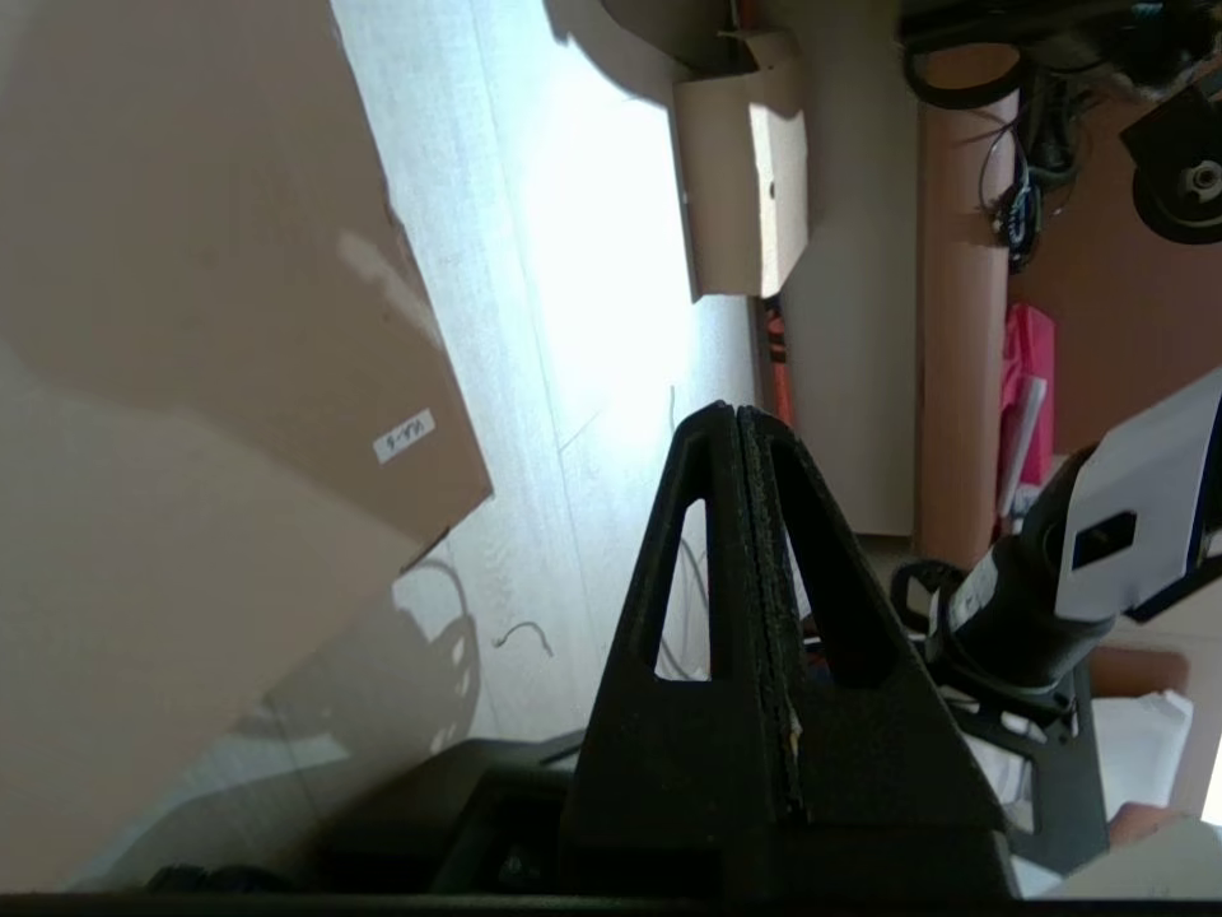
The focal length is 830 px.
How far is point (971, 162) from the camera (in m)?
1.187
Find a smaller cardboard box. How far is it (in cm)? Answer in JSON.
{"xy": [745, 177], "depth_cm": 105.5}
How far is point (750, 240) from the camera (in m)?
1.100
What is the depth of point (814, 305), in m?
1.404
